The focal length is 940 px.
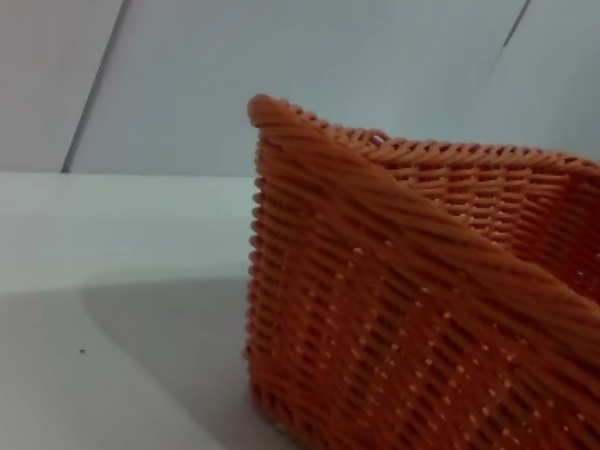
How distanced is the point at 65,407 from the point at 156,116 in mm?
224

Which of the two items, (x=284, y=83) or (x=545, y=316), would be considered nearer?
(x=545, y=316)

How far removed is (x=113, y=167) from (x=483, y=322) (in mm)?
293

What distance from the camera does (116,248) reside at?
441 millimetres

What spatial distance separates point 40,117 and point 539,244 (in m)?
0.281

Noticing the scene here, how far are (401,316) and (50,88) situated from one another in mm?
232

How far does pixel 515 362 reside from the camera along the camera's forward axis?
0.262m

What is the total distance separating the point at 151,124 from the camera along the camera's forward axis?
50.5cm

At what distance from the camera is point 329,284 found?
1.029 ft

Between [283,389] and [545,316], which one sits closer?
[545,316]

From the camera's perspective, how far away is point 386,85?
0.634 meters

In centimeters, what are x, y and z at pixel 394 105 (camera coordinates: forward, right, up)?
(65.5, 6.5, 8.3)

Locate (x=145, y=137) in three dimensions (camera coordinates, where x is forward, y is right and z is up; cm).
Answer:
(50.9, -8.4, 4.7)

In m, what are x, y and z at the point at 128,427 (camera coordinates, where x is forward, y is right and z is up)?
(0.322, -0.059, -0.070)

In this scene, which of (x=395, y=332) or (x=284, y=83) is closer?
(x=395, y=332)

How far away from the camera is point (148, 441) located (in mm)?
319

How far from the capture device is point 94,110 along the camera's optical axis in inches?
18.59

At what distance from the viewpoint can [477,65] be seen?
704 millimetres

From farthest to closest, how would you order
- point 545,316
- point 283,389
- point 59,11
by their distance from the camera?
point 59,11 > point 283,389 > point 545,316

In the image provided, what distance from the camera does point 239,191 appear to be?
588 mm

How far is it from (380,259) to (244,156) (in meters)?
0.309

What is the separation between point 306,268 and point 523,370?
0.289 feet

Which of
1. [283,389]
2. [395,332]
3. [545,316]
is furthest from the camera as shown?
[283,389]
